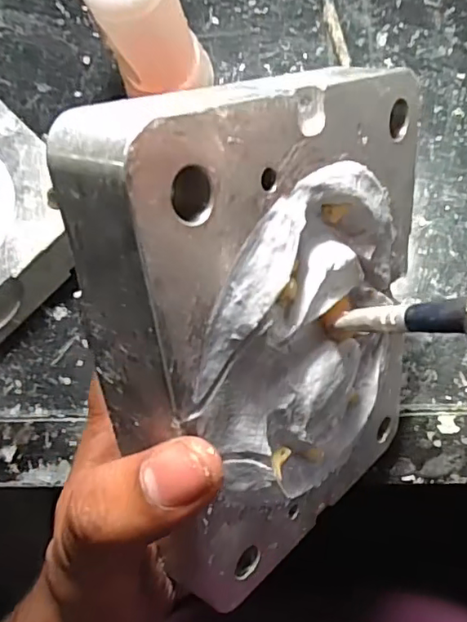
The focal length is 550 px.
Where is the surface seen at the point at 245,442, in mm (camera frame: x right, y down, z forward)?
(4, 36, 144)

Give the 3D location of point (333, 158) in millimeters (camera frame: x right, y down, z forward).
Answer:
(27, -37, 145)

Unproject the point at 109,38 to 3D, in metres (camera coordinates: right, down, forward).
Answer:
(-0.047, -0.109, 0.258)

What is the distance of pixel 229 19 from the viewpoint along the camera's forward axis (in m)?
0.310

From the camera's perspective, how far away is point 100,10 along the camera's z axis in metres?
0.248

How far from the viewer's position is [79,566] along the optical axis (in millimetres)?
136

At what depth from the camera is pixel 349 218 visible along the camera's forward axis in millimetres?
159

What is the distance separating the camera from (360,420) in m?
0.190

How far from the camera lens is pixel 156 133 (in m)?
0.106

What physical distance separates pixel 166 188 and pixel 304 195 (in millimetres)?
42

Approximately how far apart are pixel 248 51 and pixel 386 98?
16.4cm

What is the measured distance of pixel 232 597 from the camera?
0.523 feet

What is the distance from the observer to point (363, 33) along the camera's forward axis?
29.3 centimetres

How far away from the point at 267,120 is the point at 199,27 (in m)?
0.214

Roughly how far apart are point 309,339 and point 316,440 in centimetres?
3.3

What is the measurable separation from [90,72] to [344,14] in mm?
134

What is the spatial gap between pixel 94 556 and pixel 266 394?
0.197ft

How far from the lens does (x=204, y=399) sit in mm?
130
